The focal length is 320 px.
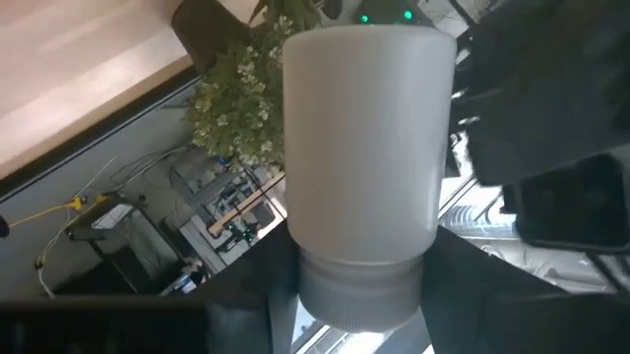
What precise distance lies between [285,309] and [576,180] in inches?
5.95

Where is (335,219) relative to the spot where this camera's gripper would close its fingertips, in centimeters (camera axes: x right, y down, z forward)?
(-0.6, -0.8, -3.2)

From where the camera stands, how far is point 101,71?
0.360 m

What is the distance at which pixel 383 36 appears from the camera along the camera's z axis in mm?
66

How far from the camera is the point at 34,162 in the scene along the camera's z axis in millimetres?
409

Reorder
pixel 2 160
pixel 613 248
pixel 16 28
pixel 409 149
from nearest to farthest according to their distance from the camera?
pixel 409 149 < pixel 613 248 < pixel 16 28 < pixel 2 160

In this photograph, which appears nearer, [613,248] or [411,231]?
[411,231]

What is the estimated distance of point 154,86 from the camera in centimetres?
45.3

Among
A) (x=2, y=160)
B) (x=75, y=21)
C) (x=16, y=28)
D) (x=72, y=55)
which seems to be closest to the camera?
(x=16, y=28)

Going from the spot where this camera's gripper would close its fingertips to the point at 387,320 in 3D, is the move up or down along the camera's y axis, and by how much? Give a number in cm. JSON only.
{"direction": "down", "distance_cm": 1.9}

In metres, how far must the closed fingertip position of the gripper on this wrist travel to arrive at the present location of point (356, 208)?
0.036

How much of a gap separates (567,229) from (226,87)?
0.276 m

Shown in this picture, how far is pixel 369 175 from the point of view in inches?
2.89

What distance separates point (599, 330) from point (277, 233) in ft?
0.217

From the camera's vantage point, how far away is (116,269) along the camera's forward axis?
3339 millimetres

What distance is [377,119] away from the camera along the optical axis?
71 millimetres

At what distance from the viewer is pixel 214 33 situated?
0.351 metres

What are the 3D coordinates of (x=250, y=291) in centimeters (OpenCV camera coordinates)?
(-1.3, 2.3, 6.4)

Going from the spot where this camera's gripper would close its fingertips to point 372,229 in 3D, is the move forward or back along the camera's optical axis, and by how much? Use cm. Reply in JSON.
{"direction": "back", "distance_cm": 3.4}

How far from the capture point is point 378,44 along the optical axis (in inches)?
2.63

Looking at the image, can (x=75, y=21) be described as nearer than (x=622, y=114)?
No

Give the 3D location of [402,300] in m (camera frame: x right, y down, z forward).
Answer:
(0.023, 0.032, 0.083)

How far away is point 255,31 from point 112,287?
154.97 inches

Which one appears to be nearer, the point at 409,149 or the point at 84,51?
the point at 409,149

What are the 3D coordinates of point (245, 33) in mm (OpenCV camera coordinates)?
(-76, -158, 350)

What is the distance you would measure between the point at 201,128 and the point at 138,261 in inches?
137.45
